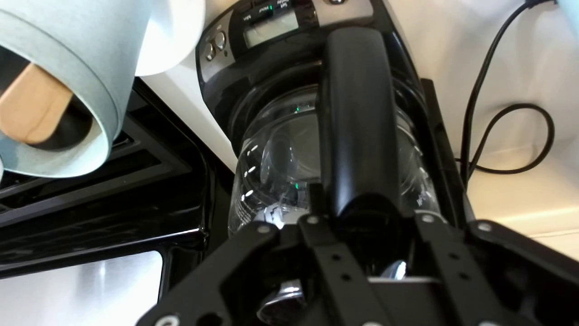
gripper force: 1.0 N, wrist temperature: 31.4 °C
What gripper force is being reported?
The reported gripper force is 1.0 N.
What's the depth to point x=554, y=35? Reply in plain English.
Looking through the camera, point x=554, y=35 is about 255 millimeters away.
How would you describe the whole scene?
A black coffee maker with a glass pot stands on a light countertop, with a black gripper reaching in from the bottom of the view. To the left are a black stove and a pale blue container with a wooden utensil in it. A black cord lies looped on the right.
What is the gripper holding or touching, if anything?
It appears to be gripping the black handle of the glass coffee pot.
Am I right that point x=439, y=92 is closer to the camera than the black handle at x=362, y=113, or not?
No
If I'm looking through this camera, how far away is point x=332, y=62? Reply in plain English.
The camera is separated from point x=332, y=62 by 149 millimeters.
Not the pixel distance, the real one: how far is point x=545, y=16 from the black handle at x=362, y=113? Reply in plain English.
Point x=545, y=16 and the black handle at x=362, y=113 are 211 millimeters apart.
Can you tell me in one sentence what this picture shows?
A black gripper is at the handle of a glass coffee pot sitting in a black coffee maker on a light countertop.
